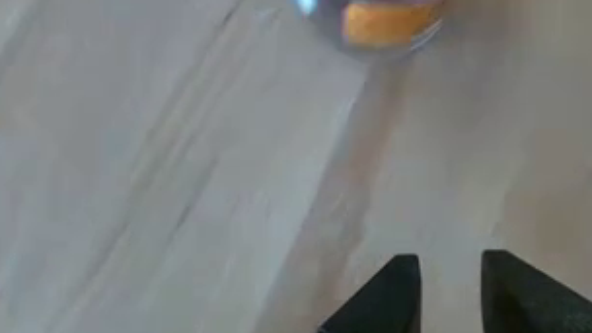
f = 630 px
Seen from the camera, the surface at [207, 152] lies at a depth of 16.1 centimeters.
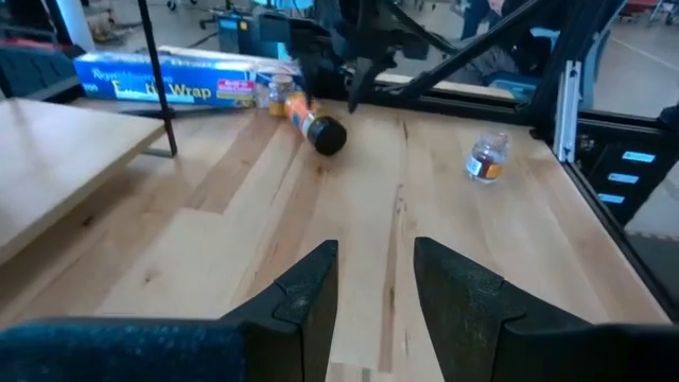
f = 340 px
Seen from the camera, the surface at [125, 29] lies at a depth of 371.5 centimeters.
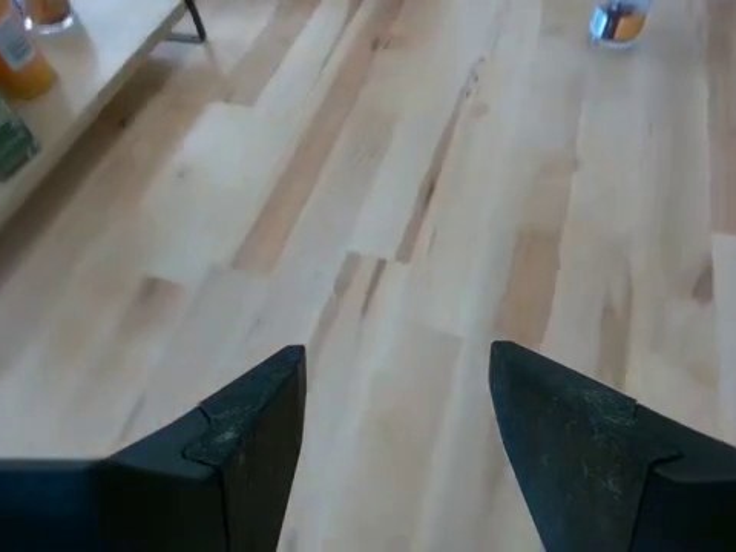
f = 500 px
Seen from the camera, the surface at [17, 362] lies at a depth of 31.1 centimeters.
